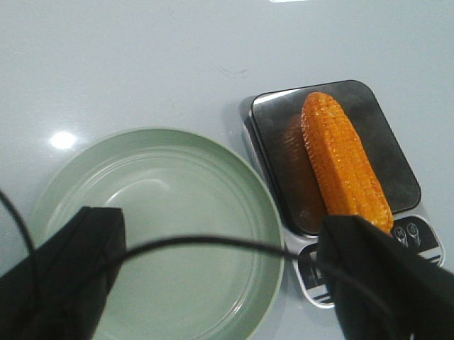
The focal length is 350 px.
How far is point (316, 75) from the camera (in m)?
0.416
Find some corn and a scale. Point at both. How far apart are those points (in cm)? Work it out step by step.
Corn: at (349, 184), depth ≈ 27.5 cm
Scale: at (273, 134), depth ≈ 32.4 cm
Difference across the image ≈ 6.8 cm
Depth difference = 32.4 − 27.5 = 4.9 cm
Distance = √(difference across the image² + depth difference²) = √(6.8² + 4.9²) = 8.4 cm
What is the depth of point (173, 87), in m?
0.371
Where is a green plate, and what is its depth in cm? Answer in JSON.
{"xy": [177, 183], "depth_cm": 31.8}
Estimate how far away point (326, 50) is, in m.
0.436
